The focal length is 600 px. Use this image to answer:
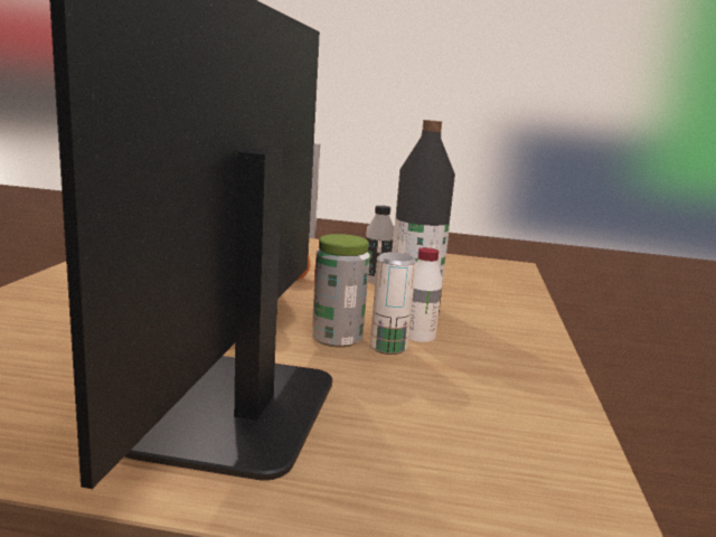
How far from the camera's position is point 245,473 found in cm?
53.7

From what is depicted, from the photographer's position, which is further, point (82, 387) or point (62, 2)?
point (82, 387)

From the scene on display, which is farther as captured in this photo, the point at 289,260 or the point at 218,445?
the point at 289,260

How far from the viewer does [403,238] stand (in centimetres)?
93.7

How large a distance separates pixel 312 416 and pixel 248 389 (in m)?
0.074

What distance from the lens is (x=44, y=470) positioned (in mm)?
534

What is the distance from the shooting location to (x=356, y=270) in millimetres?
802

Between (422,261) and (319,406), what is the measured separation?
0.950 feet

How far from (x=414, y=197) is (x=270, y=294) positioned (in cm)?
37.4

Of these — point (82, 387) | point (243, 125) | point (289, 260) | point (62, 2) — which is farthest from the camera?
point (289, 260)

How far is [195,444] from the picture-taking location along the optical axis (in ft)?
1.866

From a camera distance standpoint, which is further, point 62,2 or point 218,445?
point 218,445

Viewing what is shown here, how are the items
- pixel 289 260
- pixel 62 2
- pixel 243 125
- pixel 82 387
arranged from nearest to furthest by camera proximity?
pixel 62 2
pixel 82 387
pixel 243 125
pixel 289 260

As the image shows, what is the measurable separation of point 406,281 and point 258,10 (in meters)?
0.380

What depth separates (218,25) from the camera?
1.564ft

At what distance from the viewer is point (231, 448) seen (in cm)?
56.7

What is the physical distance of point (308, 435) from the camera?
2.001 feet

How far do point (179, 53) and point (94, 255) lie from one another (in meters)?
0.161

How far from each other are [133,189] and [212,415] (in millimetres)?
312

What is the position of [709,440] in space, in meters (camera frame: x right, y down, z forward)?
(1.314, 0.642, 2.191)

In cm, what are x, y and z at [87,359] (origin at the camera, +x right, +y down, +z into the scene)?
(-15.8, 5.3, 35.4)

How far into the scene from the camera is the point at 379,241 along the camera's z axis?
3.622 ft

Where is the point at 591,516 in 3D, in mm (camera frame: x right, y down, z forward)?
(205, 218, 519)
